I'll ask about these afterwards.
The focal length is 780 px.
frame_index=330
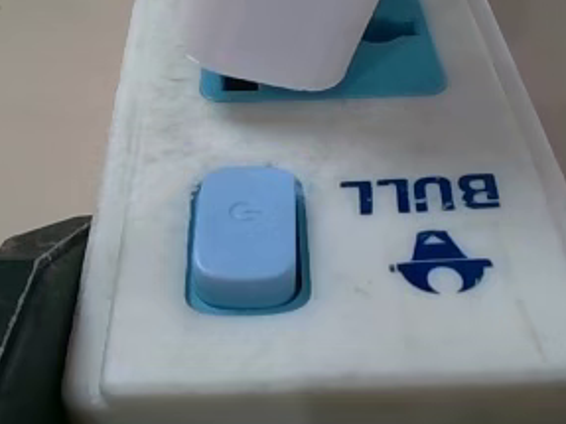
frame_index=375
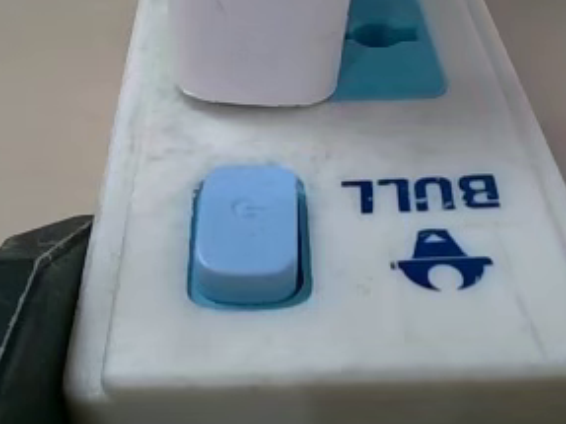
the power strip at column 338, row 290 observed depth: 7.9 cm.
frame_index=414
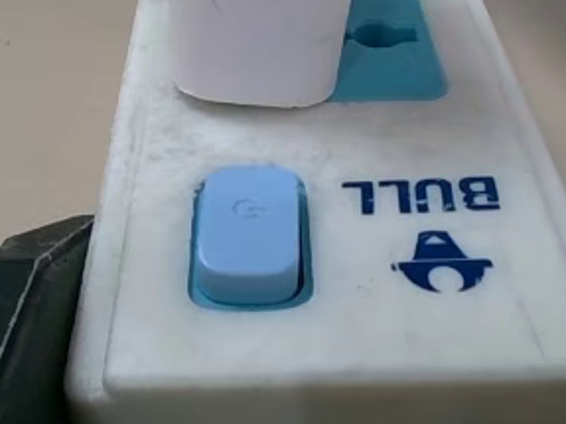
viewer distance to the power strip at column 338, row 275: 8.1 cm.
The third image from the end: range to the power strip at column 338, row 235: 8.4 cm.
